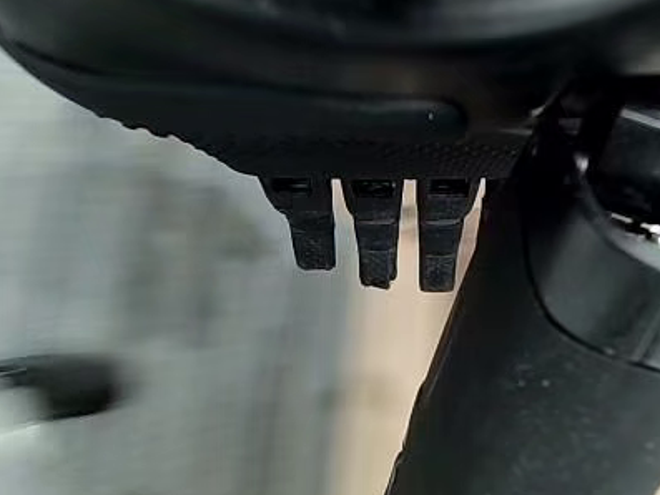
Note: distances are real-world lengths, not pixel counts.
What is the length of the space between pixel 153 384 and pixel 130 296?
10.9 centimetres

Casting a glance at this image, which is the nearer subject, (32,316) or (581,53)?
(581,53)

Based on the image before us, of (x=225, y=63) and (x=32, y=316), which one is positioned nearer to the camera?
(x=225, y=63)

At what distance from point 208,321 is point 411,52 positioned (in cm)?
66.4

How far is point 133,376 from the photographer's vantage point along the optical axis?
2.098ft

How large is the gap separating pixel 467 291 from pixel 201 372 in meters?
0.649

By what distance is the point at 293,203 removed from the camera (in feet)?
0.444

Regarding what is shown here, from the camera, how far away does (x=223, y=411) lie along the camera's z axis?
678mm

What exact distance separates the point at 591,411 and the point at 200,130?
0.058m

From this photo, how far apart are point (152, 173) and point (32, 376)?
0.844ft

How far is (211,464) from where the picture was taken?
666 millimetres

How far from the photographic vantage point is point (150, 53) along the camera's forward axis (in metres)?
0.054

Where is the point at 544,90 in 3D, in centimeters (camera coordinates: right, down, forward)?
(2.2, -1.6, 5.0)

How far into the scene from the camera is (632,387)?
0.052 metres

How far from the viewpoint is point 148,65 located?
5.6cm

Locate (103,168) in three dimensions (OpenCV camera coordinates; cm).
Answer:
(-25.5, -9.0, 65.0)

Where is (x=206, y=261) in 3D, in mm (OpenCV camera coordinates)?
(-153, 20, 687)

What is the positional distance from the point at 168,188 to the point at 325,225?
0.564m

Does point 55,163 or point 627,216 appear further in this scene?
point 55,163

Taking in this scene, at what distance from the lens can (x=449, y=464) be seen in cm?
6.7

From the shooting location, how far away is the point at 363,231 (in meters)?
0.152
